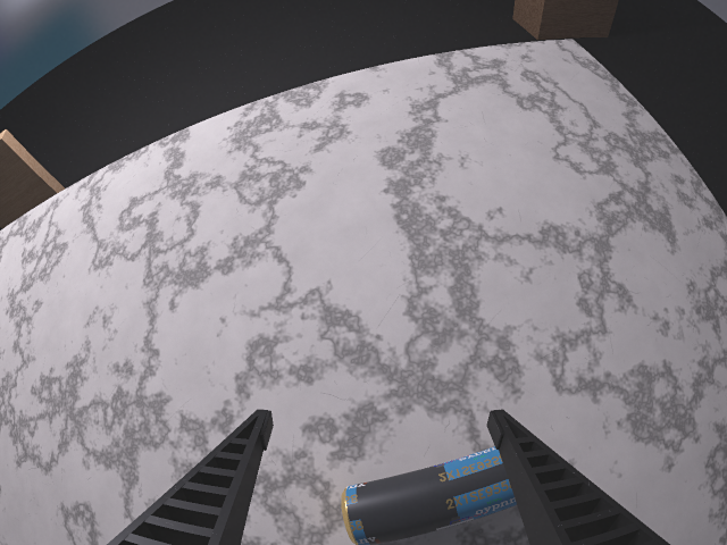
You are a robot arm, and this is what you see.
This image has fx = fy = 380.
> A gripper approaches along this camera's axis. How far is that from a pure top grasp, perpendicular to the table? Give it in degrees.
27°.
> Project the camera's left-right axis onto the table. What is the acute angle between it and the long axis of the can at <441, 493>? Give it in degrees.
13°.
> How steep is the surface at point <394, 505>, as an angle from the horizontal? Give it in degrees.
13°.
